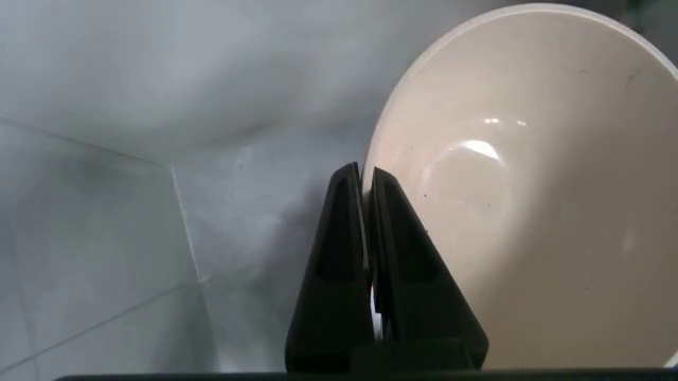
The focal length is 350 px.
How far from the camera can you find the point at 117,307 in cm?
43.8

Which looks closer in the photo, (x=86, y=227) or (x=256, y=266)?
(x=86, y=227)

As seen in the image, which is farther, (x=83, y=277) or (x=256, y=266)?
(x=256, y=266)

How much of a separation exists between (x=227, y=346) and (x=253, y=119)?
46.7 centimetres

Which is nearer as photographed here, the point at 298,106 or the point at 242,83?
the point at 242,83

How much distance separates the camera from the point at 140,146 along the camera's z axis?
46.8 cm

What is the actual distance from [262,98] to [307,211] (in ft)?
1.05

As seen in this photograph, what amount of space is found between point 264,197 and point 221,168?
0.10 m

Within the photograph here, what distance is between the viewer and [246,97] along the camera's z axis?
1.351 ft

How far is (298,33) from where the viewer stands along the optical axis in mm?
297

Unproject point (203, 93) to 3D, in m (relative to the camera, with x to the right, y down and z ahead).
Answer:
(-0.143, -0.109, 0.364)

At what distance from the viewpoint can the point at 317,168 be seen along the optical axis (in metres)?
0.71

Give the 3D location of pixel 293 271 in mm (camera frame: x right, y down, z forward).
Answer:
(-91, 153, 702)

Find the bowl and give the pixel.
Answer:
(530,201)

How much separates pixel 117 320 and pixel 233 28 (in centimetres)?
38.8

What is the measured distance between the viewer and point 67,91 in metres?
0.28

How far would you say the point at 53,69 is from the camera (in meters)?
0.25

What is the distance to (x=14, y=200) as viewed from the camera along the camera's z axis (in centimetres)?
32.2
